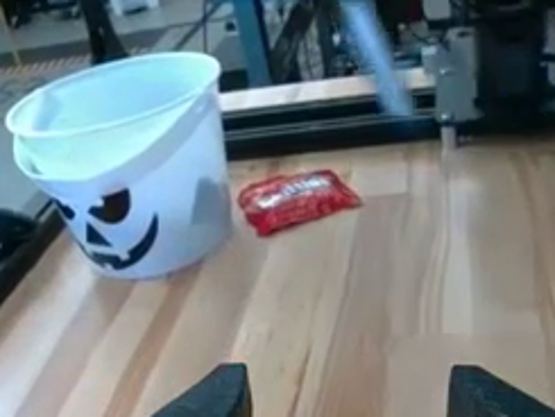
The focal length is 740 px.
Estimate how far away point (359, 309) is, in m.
0.429
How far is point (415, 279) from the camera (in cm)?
44.3
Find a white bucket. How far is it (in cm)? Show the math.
Pixel: (116, 132)
Opposite edges: (44, 192), (222, 147)
Span in pixels = √((222 − 44)² + (192 − 147)²) = 184 px
True span ≈ 11.8 cm
Distance from the camera = focal length × true span / span in pixels = 740 × 11.8 / 184 = 47.5 cm
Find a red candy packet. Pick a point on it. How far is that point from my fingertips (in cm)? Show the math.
Where the fingertips would meet: pixel (358, 404), depth ≈ 11.0 cm
Red candy packet: pixel (288, 200), depth ≈ 54.3 cm
Ahead = object depth − fingertip depth = 54.3 − 11.0 = 43.3 cm
Right of the fingertips ≈ -1.1 cm
Down from the fingertips ≈ -7.5 cm
Distance = √(ahead² + right² + down²) = √(43.3² + (-1.1)² + (-7.5)²) = 44.0 cm
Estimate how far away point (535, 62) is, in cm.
56.6
